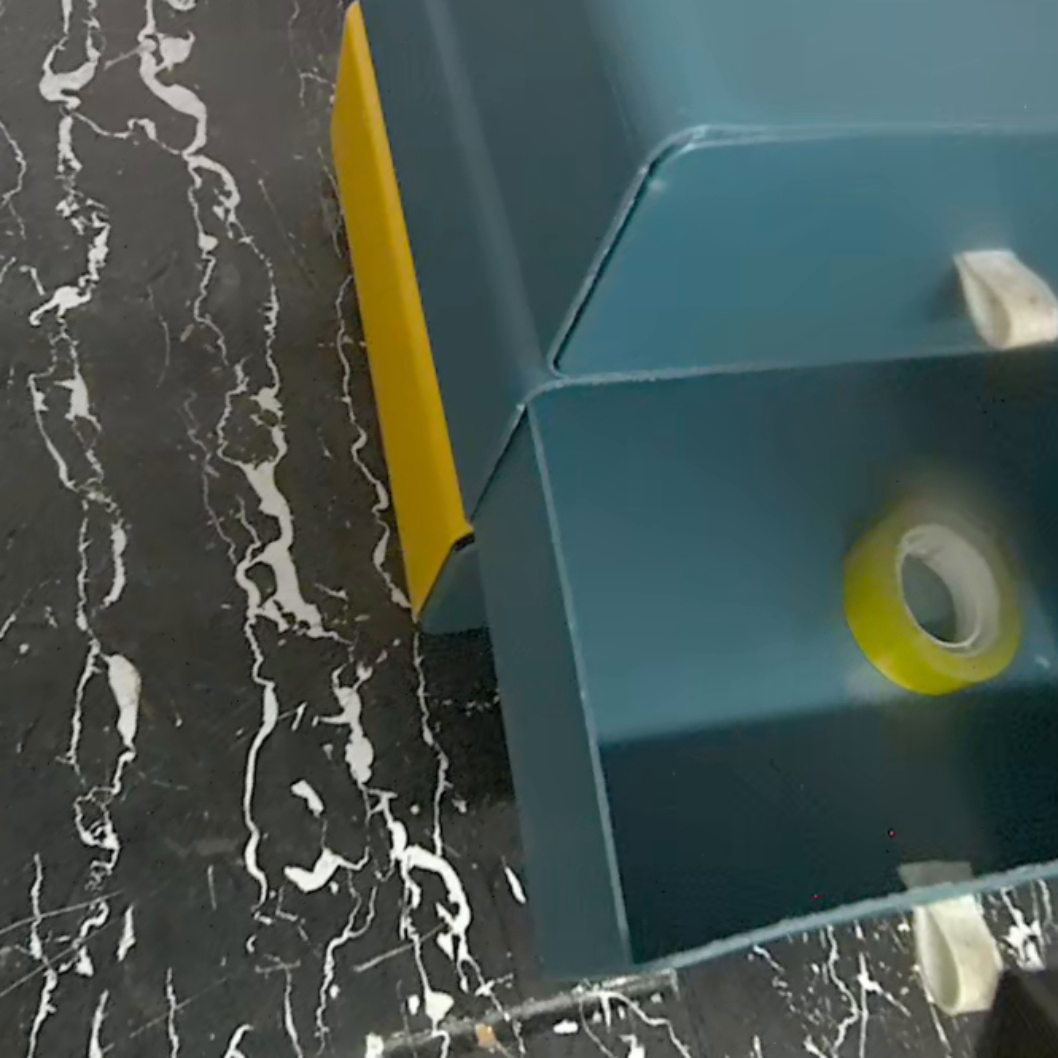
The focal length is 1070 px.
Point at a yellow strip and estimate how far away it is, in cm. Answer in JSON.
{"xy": [423, 490], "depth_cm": 33.9}
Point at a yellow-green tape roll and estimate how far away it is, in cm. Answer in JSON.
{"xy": [923, 536], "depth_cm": 31.8}
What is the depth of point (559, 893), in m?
0.247
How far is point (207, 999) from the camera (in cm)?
29.7
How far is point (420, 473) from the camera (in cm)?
33.7
